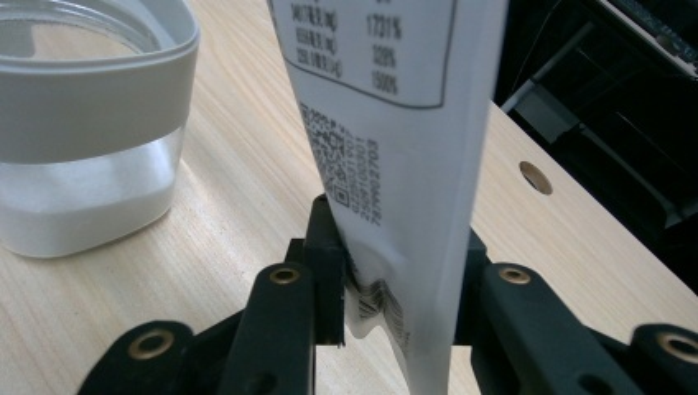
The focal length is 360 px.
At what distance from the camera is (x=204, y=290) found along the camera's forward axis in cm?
17.4

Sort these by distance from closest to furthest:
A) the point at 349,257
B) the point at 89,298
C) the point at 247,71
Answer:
the point at 349,257, the point at 89,298, the point at 247,71

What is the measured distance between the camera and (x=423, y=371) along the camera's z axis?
3.26 inches

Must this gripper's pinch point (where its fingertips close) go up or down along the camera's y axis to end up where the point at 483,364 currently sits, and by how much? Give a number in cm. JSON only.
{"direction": "down", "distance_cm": 2.8}

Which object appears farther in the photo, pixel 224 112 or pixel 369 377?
pixel 224 112

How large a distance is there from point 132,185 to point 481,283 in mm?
144

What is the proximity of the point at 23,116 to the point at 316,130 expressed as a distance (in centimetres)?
8.3

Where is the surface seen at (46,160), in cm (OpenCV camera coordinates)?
(-9.0, -1.1, 10.6)

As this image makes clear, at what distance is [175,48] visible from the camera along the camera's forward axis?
4.26 inches

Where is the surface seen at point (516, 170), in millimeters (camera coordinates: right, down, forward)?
(188, -30, 400)

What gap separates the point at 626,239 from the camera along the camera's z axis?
42.7 centimetres

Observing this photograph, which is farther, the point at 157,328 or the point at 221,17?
the point at 221,17

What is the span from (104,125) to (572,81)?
1453mm

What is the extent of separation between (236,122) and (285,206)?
0.073m

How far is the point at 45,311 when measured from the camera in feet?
0.465

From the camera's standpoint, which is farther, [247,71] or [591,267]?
[591,267]

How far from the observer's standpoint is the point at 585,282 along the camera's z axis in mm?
331

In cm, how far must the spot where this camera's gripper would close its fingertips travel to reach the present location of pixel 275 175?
13.7

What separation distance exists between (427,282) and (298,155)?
0.200 metres

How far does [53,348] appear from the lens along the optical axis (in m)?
0.136

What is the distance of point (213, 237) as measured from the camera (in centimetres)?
19.1

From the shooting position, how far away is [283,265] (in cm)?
7.6

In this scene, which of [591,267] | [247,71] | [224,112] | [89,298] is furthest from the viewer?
[591,267]

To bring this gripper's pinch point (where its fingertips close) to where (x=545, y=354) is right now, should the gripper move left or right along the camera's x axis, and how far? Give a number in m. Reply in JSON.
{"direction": "right", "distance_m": 0.020}

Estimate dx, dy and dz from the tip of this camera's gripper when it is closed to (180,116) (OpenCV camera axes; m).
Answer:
(-0.072, -0.037, 0.021)

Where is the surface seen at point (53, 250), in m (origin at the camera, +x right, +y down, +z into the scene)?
(-0.123, 0.023, 0.148)

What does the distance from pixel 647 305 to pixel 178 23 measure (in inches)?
18.23
